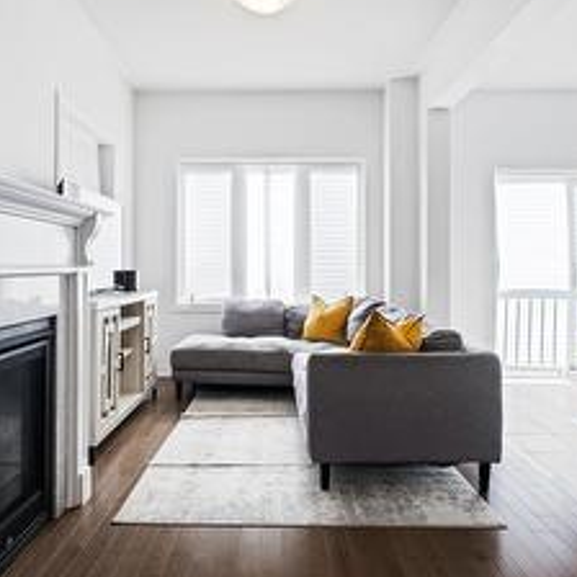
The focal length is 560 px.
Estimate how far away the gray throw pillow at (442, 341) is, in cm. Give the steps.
Edge pixels: (420, 348), (464, 346)
True size ≈ 22.6 cm
Size in the image = √((464 − 420)² + (348 − 346)²) = 44 px
Distance = focal length × true size ÷ size in the image = 560 × 22.6 ÷ 44 = 287.6 cm
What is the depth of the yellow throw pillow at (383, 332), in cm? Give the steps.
Edge pixels: (349, 345), (417, 345)
True size ≈ 34.2 cm
Size in the image = 417 − 349 = 68 px
Distance = focal length × true size ÷ size in the image = 560 × 34.2 ÷ 68 = 281.6 cm
